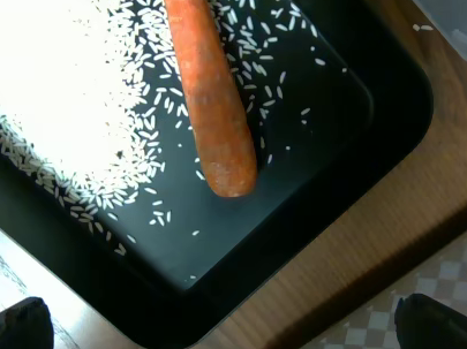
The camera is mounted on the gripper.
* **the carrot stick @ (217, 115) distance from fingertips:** 107 mm
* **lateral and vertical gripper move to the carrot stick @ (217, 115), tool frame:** left by 2 mm / up by 23 mm
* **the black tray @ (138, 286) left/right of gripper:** left
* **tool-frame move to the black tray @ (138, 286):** left by 47 mm / down by 76 mm / forward by 97 mm
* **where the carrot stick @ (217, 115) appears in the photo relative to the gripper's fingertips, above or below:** above
